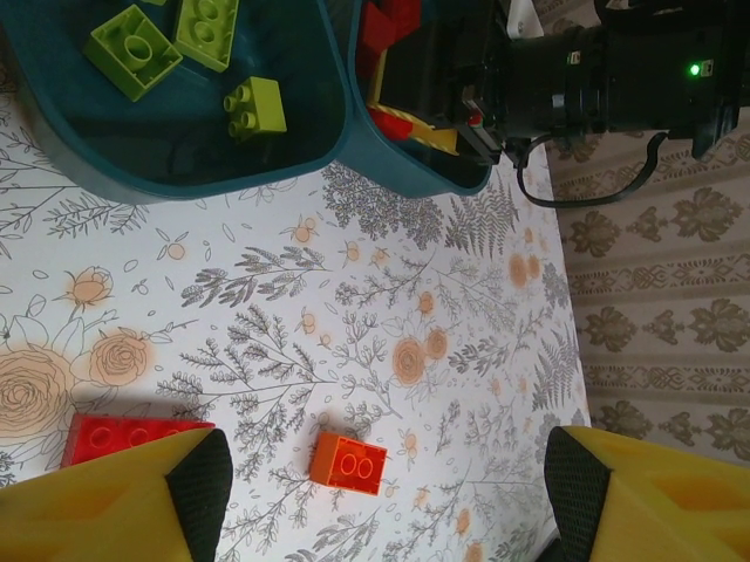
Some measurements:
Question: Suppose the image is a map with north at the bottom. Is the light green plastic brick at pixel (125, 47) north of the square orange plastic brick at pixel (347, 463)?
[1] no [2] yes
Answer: 1

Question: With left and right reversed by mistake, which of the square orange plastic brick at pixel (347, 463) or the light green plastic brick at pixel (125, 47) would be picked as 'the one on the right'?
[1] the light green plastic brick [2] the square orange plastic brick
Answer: 1

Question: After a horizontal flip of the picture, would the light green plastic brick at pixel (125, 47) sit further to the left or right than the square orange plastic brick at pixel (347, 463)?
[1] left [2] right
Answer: 2

